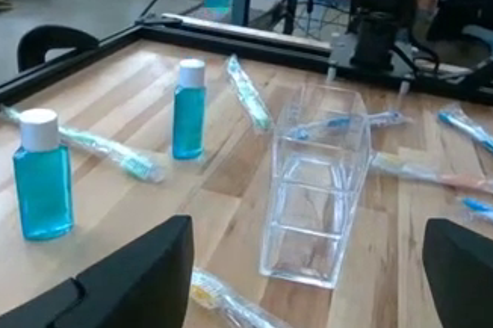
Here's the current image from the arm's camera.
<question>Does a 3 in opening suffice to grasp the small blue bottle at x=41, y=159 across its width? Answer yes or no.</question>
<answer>Yes</answer>
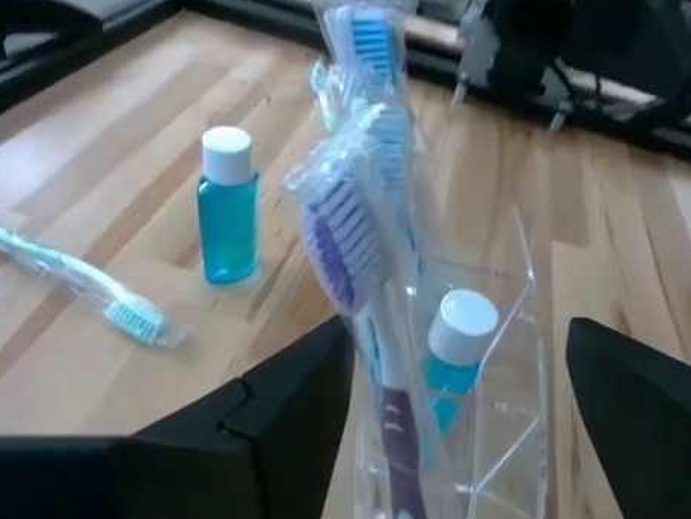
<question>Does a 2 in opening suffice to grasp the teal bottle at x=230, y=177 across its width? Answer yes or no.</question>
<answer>Yes</answer>
